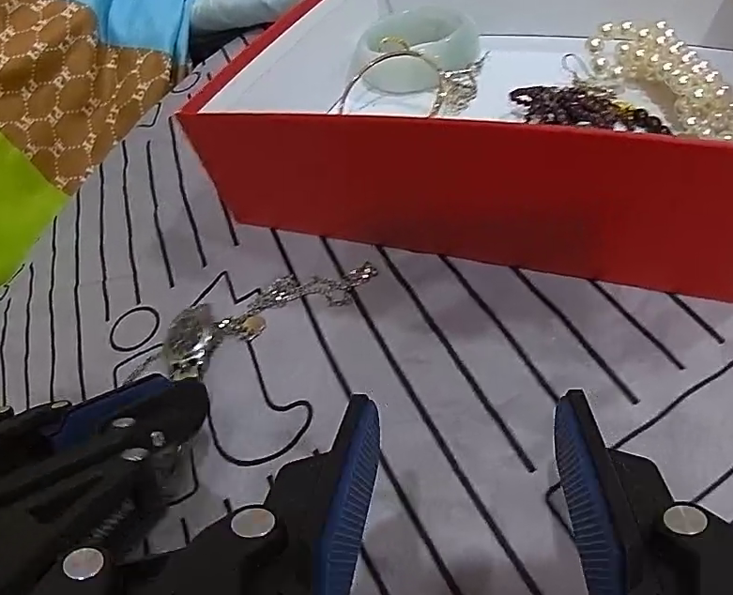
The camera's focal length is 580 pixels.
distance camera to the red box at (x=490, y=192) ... 0.182 metres
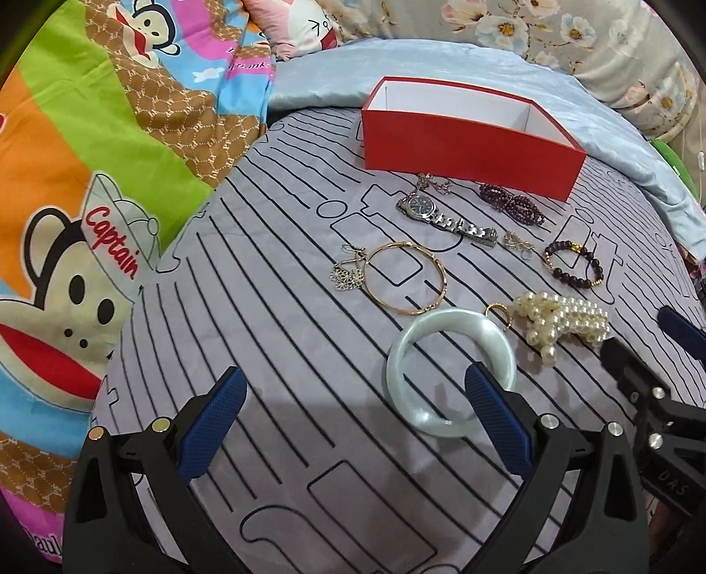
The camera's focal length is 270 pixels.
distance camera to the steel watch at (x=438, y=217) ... 0.208 metres
